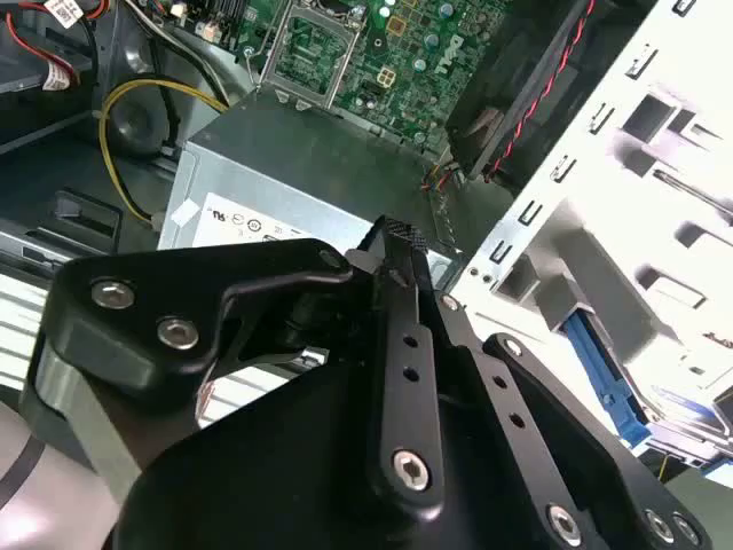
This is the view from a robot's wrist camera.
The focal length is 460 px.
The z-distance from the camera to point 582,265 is 358 mm.
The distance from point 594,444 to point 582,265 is 296 mm.
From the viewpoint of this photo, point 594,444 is 92 mm away.
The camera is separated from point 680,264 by 388 mm.
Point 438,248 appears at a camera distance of 226 mm.
